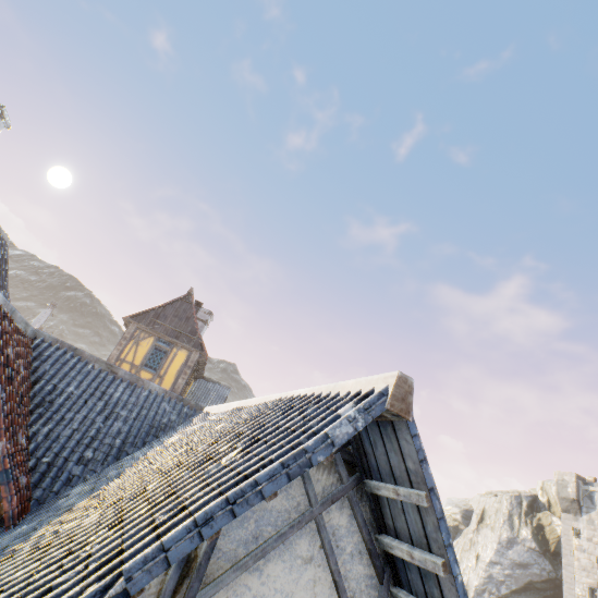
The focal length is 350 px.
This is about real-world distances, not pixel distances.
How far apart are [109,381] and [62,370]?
1.04m

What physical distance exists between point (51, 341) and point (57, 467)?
324cm

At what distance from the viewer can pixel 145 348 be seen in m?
18.4

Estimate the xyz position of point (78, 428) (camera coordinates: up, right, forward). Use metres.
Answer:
(-2.70, -4.59, 7.16)

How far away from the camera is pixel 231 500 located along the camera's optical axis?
2.08m

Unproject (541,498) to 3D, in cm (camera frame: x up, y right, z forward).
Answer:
(-1874, 2274, 3500)

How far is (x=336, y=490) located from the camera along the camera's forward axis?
3.22 metres

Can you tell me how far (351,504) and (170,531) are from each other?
1.76 meters

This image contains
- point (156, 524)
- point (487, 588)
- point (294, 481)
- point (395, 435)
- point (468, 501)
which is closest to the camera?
point (156, 524)

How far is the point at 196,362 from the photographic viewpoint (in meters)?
19.1

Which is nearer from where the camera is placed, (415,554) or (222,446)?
(415,554)

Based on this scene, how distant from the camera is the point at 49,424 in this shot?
6.87 meters

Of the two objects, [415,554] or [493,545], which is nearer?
[415,554]

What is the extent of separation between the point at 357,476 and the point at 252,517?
1034 millimetres

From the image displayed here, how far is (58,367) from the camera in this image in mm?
7857

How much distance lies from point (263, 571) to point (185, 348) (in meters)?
17.3

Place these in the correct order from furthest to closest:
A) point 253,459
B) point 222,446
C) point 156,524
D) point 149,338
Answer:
point 149,338, point 222,446, point 253,459, point 156,524

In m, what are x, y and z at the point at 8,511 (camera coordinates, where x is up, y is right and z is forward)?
(-2.97, -4.08, 4.82)

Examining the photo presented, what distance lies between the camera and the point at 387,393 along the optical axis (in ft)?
9.11

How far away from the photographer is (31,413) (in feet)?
22.4

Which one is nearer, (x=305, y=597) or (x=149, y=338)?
(x=305, y=597)

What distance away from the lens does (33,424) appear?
6.69m

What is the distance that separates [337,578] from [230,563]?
92 cm
